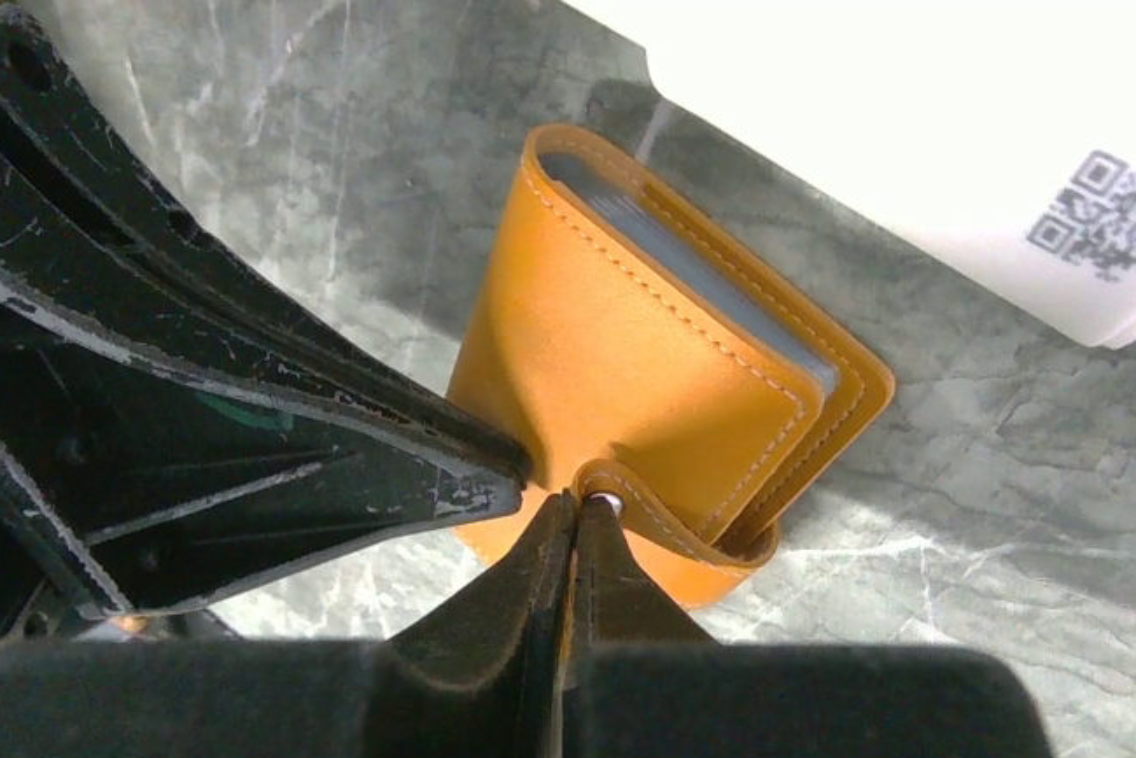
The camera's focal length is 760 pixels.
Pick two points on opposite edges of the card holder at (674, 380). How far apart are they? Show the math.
Physical size ≈ 7.4 cm
Opposite edges: (478, 298), (776, 523)
Apparent size = √((776 - 478)² + (523 - 298)²) = 373 px
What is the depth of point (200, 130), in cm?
22.3
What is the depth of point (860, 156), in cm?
8.7
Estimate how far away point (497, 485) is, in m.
0.16
